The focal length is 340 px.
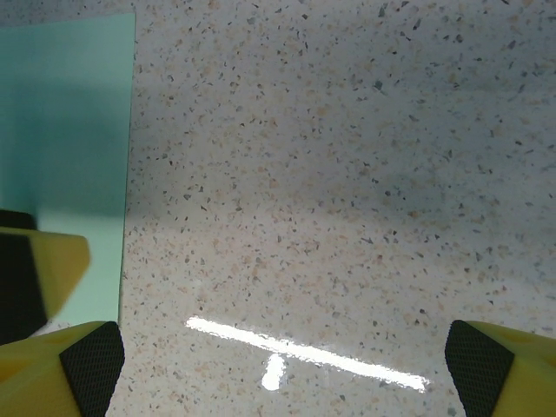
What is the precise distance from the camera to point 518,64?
0.130 meters

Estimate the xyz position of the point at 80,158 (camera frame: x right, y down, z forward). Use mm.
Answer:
(-124, -33, 211)

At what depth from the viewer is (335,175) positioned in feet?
0.514

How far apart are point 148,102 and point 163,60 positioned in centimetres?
2.4

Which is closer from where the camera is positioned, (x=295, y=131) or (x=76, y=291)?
(x=295, y=131)

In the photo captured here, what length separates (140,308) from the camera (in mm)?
200

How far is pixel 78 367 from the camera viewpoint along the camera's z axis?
0.075 meters

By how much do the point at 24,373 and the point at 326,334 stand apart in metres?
0.124

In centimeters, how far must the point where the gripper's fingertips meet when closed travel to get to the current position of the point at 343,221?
7.6

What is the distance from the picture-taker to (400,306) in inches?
5.89

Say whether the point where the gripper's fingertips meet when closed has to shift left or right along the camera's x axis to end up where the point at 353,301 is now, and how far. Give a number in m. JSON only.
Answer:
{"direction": "right", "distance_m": 0.033}

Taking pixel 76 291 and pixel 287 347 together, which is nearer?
pixel 287 347

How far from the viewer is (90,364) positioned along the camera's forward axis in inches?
3.11

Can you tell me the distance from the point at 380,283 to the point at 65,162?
203 millimetres

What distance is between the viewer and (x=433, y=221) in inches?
5.65

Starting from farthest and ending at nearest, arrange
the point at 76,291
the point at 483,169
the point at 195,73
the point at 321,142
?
1. the point at 76,291
2. the point at 195,73
3. the point at 321,142
4. the point at 483,169

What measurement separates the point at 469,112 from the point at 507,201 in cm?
3.9

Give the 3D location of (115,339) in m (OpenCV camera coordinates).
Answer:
(-0.044, 0.034, 0.089)

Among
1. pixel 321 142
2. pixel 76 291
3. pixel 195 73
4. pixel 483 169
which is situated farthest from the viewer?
pixel 76 291

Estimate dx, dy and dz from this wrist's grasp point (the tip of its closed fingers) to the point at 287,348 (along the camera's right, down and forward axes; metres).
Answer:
(0.003, 0.034, 0.076)

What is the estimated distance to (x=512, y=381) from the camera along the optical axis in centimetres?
6.8

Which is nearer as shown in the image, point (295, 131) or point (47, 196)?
point (295, 131)

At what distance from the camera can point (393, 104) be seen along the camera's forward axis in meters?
0.147

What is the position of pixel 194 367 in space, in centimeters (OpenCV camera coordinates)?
(-4.7, 8.7, 18.9)

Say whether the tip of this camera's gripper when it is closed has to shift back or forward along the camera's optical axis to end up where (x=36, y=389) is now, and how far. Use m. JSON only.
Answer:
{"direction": "back", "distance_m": 0.030}

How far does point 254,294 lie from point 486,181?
117mm
